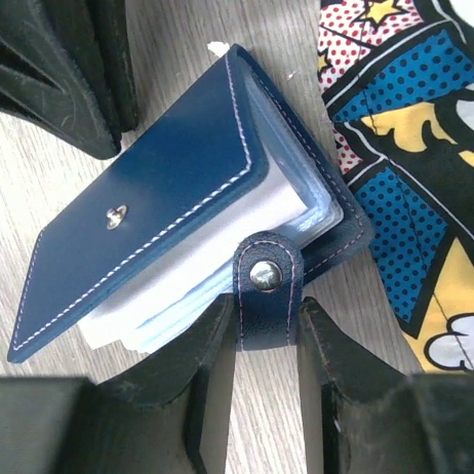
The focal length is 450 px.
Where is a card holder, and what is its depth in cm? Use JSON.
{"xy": [229, 137], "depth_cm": 11.5}
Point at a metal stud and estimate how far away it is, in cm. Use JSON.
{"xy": [265, 274], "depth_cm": 13.3}
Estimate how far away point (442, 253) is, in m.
0.15
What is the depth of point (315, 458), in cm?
9.2
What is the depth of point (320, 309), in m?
0.13
